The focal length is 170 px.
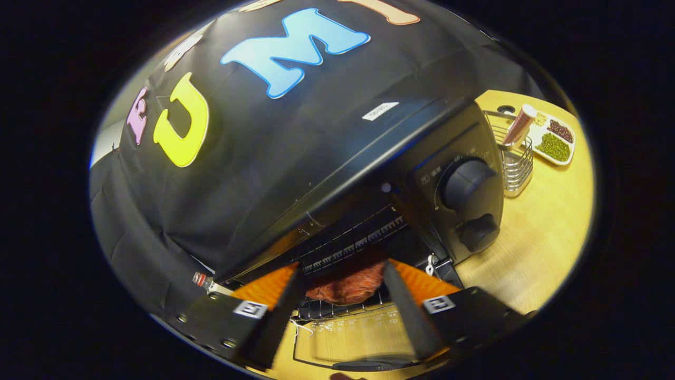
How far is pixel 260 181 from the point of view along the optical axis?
1.479 feet

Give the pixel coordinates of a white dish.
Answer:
(553, 139)

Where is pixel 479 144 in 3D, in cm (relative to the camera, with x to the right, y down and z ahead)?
(7.7, -3.1, 6.5)

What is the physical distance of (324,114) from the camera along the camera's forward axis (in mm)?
370

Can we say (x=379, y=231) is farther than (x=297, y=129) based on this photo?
No

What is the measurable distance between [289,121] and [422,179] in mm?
390

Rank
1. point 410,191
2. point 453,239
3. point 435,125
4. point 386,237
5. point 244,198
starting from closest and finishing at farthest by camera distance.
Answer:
point 435,125
point 410,191
point 453,239
point 386,237
point 244,198

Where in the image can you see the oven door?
(358, 343)

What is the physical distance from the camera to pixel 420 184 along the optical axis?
0.081 m

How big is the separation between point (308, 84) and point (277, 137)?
0.571ft

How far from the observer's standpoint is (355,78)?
323 mm

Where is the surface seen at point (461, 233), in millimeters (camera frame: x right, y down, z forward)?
(99, 36, 108)

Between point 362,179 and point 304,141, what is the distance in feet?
1.208

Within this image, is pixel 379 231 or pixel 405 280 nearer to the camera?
pixel 405 280

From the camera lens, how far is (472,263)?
138mm

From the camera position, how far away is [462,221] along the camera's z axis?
3.90 inches

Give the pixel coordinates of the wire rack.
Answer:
(337, 312)

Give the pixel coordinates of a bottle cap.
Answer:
(199, 277)

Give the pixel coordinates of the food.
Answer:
(345, 287)

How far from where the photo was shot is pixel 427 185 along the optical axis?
0.268 ft

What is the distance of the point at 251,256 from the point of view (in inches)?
4.57

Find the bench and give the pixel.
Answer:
[537, 238]

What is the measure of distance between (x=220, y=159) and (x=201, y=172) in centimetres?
10.3
